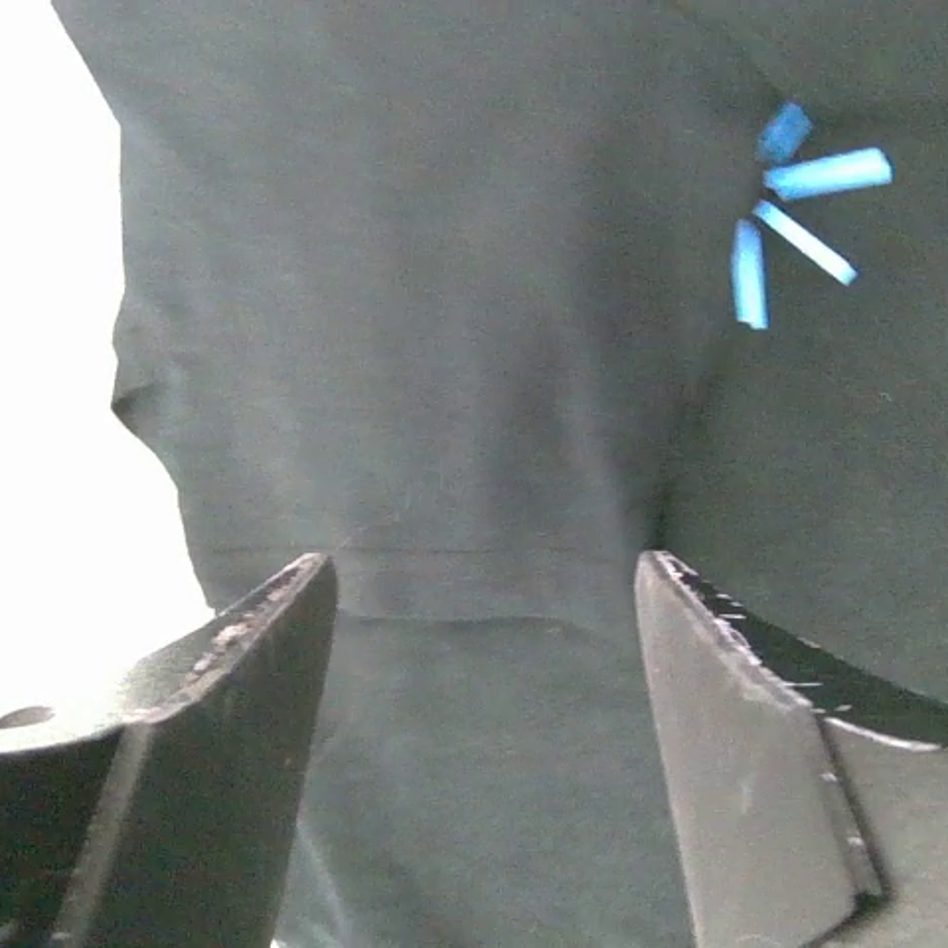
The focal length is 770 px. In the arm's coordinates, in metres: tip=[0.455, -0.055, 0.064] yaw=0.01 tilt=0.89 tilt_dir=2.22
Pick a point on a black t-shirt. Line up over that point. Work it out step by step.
Black t-shirt: at (429, 336)
Spot straight below the gripper: (594, 508)
Offset right in the image ~ -0.050 m
Offset up in the image ~ 0.040 m
Image right, in the arm's axes = (cos(yaw), sin(yaw)) = (cos(0.01), sin(0.01)) = (1.000, 0.010)
Image up, in the arm's axes = (-sin(yaw), cos(yaw)) = (-0.010, 1.000)
Move = offset right * image right + offset up * image up = -0.050 * (1.000, 0.010) + 0.040 * (-0.010, 1.000) = (-0.050, 0.040) m
Goal = tip + move = (0.455, -0.055) + (-0.050, 0.040) = (0.405, -0.015) m
Length of the move = sqrt((-0.050)**2 + 0.040**2) = 0.064 m
Lined up to begin with (within 0.02 m)? 0.064 >= 0.02, so no
